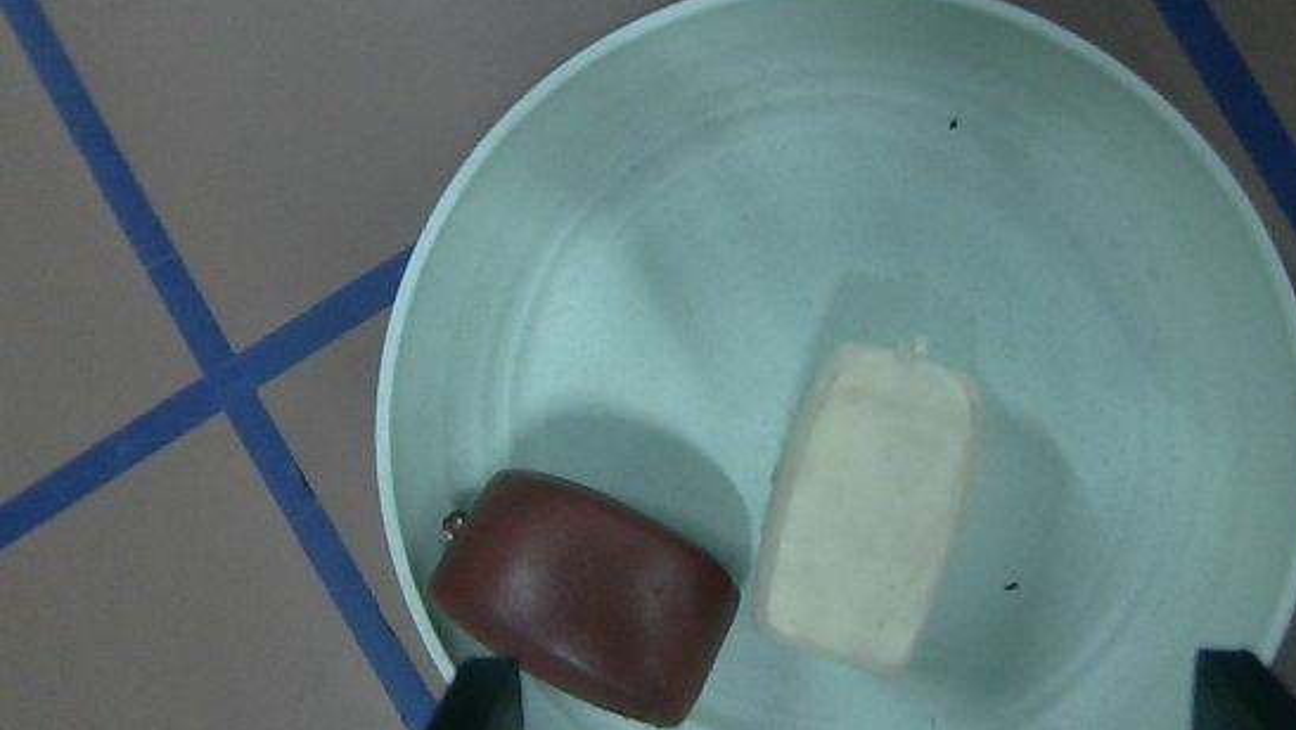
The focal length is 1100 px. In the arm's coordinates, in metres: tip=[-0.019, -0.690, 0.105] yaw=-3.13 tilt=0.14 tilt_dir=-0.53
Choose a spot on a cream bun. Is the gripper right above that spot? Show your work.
Cream bun: at (868, 508)
Spot straight below the gripper: (861, 572)
Offset right in the image: about 0.002 m
Offset up in the image: about 0.013 m
Image right, in the arm's axes = (cos(yaw), sin(yaw)) = (cos(-3.13), sin(-3.13)) = (-1.000, -0.012)
Image up, in the arm's axes = (-sin(yaw), cos(yaw)) = (0.012, -1.000)
Move = offset right * image right + offset up * image up = 0.002 * (-1.000, -0.012) + 0.013 * (0.012, -1.000) = (-0.002, -0.013) m
Goal = tip + move = (-0.019, -0.690) + (-0.002, -0.013) = (-0.021, -0.703) m
Distance to move = sqrt((-0.002)^2 + (-0.013)^2) = 0.013 m
Lined up (within 0.02 m)? 0.013 < 0.02, so yes
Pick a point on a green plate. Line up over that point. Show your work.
Green plate: at (1136, 235)
Spot straight below the gripper: (861, 572)
Offset right in the image: about 0.060 m
Offset up in the image: about 0.065 m
Image right, in the arm's axes = (cos(yaw), sin(yaw)) = (cos(-3.13), sin(-3.13)) = (-1.000, -0.012)
Image up, in the arm's axes = (-sin(yaw), cos(yaw)) = (0.012, -1.000)
Move = offset right * image right + offset up * image up = 0.060 * (-1.000, -0.012) + 0.065 * (0.012, -1.000) = (-0.059, -0.066) m
Goal = tip + move = (-0.019, -0.690) + (-0.059, -0.066) = (-0.078, -0.756) m
Distance to move = sqrt((-0.059)^2 + (-0.066)^2) = 0.089 m
Lined up before the move (within 0.02 m)? 0.089 >= 0.02, so no
